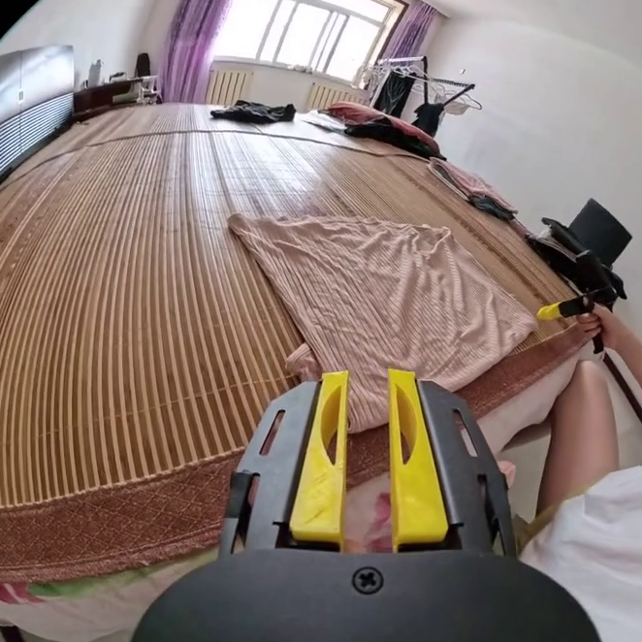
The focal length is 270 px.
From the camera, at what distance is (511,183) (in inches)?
115.98

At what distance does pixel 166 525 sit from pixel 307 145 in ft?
4.33

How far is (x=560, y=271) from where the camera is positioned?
3.208ft

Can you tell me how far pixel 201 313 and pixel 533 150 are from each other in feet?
13.94

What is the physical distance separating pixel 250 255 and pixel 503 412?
52.9cm

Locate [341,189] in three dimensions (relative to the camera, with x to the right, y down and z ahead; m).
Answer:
(0.053, -0.410, 0.818)

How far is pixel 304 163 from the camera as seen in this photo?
923 millimetres

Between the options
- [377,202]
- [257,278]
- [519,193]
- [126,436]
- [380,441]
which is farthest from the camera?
[519,193]

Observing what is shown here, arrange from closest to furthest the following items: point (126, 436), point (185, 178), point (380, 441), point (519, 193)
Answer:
point (126, 436)
point (380, 441)
point (185, 178)
point (519, 193)

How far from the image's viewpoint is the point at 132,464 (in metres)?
0.22

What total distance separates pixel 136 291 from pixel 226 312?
0.493ft

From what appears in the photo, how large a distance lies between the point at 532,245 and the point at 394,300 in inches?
45.12

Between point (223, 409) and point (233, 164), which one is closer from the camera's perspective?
point (223, 409)

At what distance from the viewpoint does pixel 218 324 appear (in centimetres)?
36.7

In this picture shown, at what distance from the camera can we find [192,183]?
64.6cm

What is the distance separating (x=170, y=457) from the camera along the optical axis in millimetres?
236

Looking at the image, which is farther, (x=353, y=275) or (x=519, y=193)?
(x=519, y=193)

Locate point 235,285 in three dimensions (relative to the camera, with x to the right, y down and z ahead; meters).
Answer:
(-0.134, -0.058, 0.427)

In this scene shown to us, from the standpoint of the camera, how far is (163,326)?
34.3 cm

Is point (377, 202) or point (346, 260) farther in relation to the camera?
point (377, 202)

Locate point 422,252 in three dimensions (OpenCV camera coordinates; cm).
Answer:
(24.7, -17.9, 65.6)

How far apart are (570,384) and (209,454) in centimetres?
89.3

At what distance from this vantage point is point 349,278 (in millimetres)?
493
